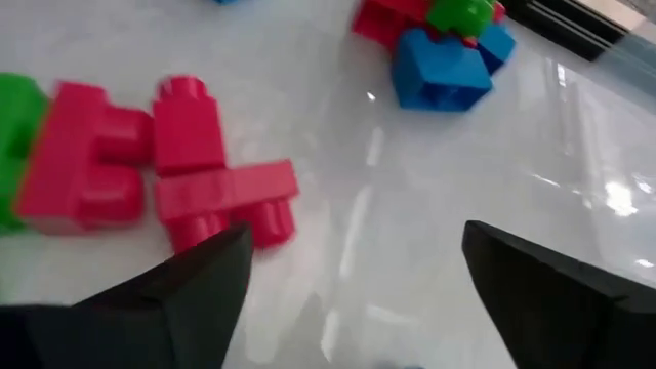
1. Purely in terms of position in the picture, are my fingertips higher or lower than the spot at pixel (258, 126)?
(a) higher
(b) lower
b
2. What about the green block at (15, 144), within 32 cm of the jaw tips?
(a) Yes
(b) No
a
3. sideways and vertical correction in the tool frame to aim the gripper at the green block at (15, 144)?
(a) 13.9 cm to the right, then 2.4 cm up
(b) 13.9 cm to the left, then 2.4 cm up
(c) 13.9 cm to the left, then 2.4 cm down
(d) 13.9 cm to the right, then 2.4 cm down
b
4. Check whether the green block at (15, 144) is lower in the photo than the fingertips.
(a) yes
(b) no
b
